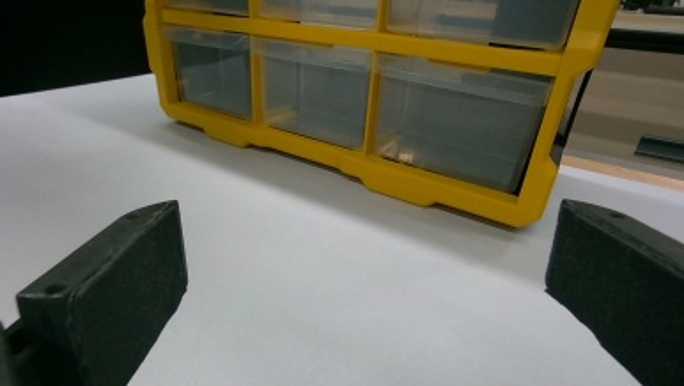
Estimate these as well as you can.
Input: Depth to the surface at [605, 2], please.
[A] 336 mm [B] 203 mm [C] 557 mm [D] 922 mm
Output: B
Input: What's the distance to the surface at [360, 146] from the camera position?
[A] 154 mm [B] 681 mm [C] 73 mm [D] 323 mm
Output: D
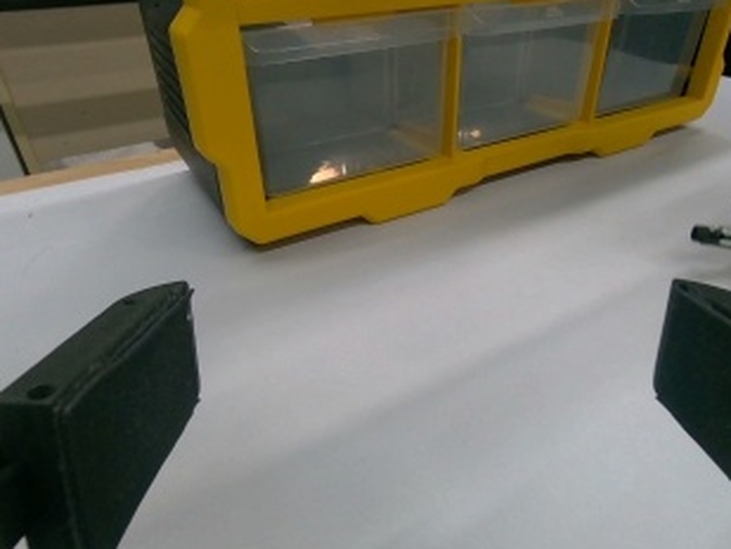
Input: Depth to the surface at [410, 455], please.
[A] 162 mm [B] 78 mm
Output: A
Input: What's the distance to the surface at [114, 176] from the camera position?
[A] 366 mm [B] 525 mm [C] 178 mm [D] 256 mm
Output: A
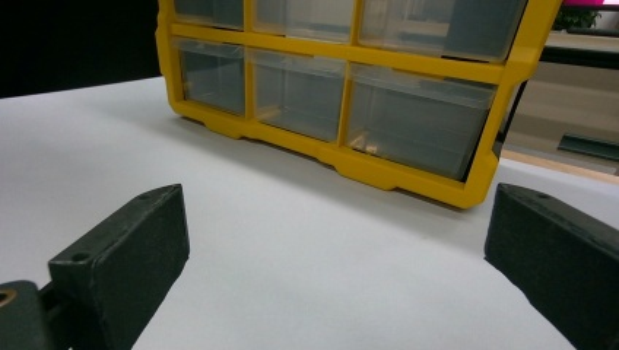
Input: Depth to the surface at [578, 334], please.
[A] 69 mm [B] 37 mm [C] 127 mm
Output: A
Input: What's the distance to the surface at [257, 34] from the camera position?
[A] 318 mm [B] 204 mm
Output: A
